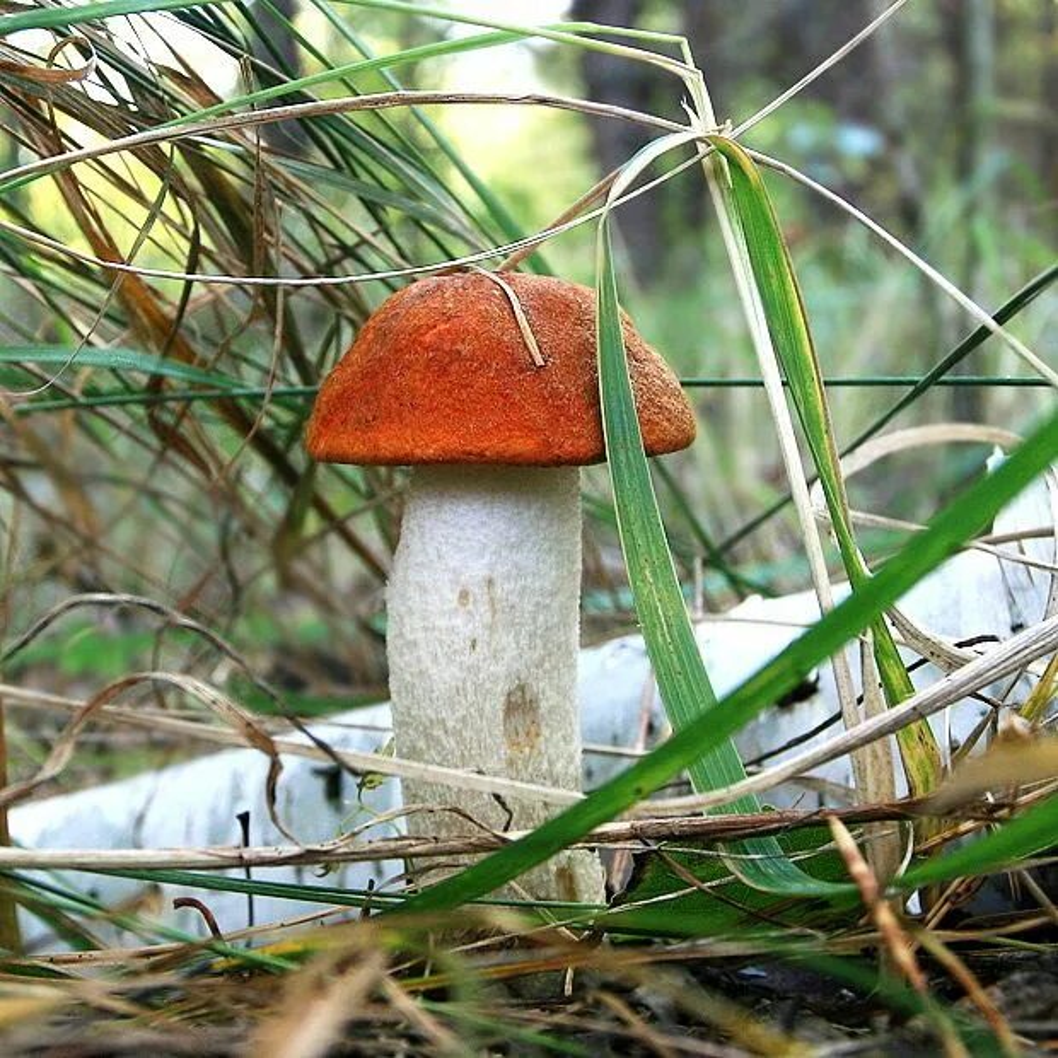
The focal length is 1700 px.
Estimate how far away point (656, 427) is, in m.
0.34
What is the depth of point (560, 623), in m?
0.36
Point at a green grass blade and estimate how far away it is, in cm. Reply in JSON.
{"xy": [818, 424], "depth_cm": 31.2}
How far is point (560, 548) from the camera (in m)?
0.36
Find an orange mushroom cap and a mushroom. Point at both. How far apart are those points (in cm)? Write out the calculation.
Orange mushroom cap: at (485, 379), depth: about 32.3 cm
Mushroom: at (487, 528), depth: about 35.0 cm
Offset across the image: about 2.8 cm
Depth offset = 35.0 - 32.3 = 2.7 cm
Distance = sqrt(offset across the image^2 + depth offset^2) = sqrt(2.8^2 + 2.7^2) = 3.9 cm
